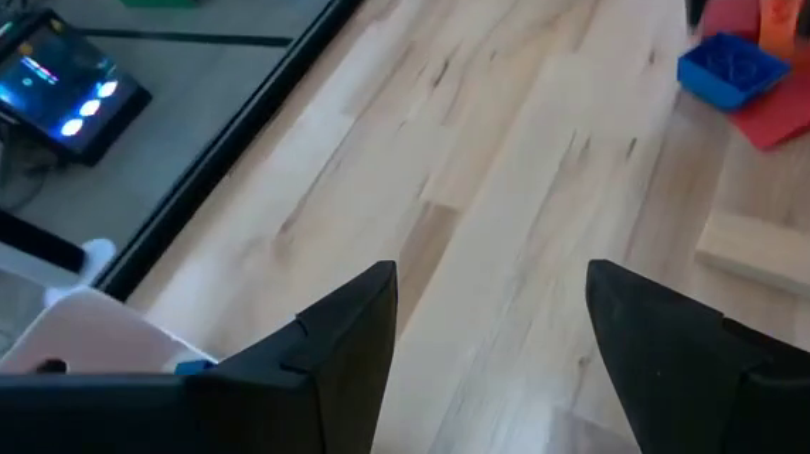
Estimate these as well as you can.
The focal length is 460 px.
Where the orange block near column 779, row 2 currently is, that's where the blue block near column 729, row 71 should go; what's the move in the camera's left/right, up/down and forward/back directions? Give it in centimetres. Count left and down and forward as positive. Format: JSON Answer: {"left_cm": -3.7, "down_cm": -4.5, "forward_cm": 1.2}
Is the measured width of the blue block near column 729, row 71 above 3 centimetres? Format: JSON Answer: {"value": true}
